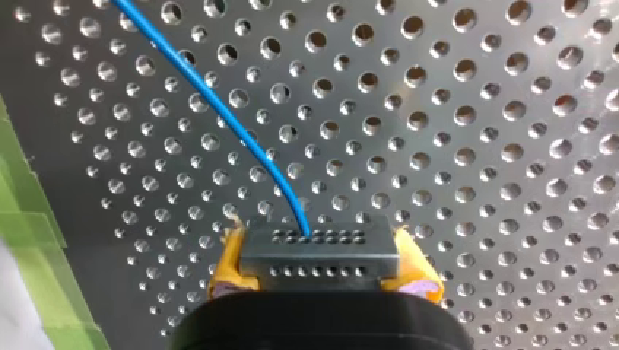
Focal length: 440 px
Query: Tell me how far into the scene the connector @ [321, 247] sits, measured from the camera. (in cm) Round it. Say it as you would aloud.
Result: Eleven centimetres.
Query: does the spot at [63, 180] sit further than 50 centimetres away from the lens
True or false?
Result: False.
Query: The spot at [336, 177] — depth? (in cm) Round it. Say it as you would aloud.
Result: Twenty-two centimetres.
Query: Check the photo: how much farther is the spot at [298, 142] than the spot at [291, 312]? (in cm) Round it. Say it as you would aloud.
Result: Thirteen centimetres.
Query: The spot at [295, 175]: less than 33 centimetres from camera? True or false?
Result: True.
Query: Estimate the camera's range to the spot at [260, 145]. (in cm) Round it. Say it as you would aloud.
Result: Twenty-two centimetres.
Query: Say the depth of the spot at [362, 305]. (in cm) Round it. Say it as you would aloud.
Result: Eight centimetres.
